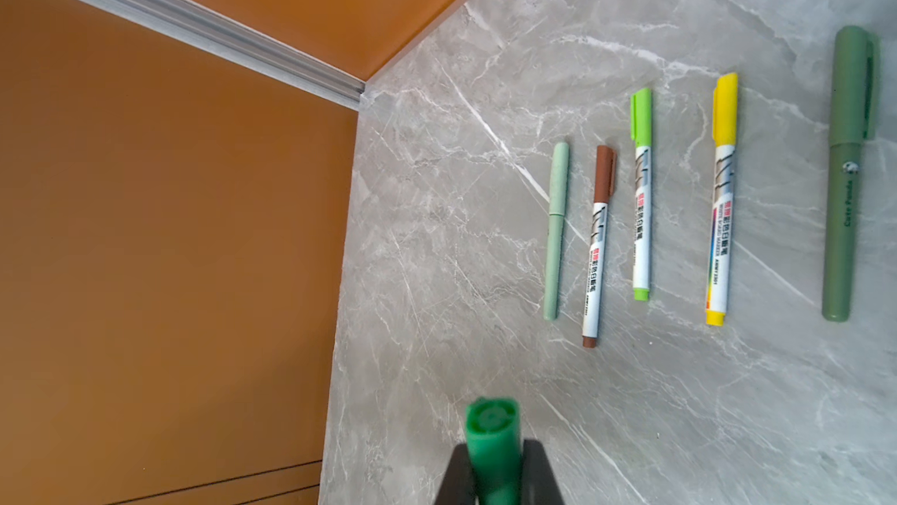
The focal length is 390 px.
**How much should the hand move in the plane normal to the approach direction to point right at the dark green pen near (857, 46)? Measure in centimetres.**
right 17.7; up 8.3

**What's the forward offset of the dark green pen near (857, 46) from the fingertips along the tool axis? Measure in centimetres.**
15.3

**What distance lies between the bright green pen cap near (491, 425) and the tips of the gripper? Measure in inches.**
0.6

